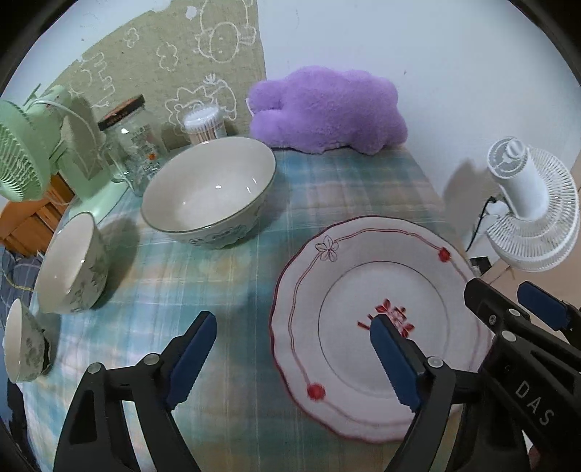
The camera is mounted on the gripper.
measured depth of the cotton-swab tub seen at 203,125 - 24.4 cm
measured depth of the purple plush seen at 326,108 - 23.2 cm
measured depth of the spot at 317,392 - 11.8 cm
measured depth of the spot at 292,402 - 13.7 cm
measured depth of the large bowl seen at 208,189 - 21.2 cm
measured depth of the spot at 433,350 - 14.0 cm
